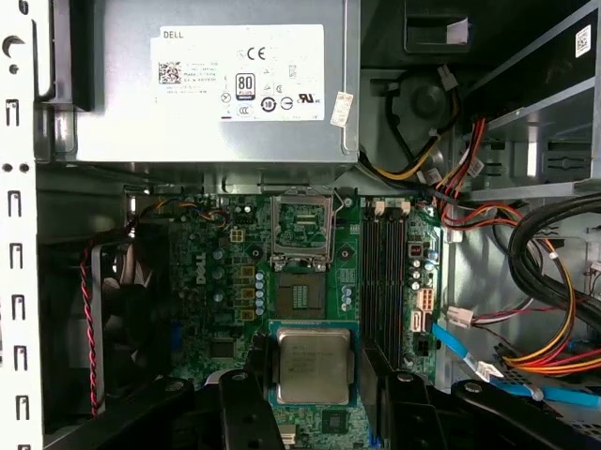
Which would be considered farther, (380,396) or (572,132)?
(572,132)

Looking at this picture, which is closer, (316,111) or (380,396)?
(380,396)

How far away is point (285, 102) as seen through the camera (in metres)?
0.167

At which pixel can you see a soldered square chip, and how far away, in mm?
[334, 421], 320 mm

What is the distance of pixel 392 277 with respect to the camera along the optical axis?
1.012 feet

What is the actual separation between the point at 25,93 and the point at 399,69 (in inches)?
10.55

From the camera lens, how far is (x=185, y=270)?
31.4cm

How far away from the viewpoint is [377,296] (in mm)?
311

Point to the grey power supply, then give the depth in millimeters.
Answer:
(217, 84), 167 millimeters

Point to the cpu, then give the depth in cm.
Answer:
[312, 367], 15.9 cm

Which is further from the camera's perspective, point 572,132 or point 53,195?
point 572,132

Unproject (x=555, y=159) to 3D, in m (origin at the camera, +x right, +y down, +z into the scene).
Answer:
(0.219, -0.062, 0.313)

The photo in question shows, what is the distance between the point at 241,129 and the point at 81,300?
110mm

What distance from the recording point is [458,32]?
0.169 m

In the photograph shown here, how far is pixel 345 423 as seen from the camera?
32.0 cm

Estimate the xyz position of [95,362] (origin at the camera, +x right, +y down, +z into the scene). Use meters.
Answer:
(-0.091, 0.058, 0.165)

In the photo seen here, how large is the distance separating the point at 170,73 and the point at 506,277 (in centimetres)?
31.6

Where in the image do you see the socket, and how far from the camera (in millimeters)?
(300, 230), 311 millimeters

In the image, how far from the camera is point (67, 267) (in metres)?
0.170

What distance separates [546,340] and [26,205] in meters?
0.399

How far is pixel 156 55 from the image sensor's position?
0.166 metres
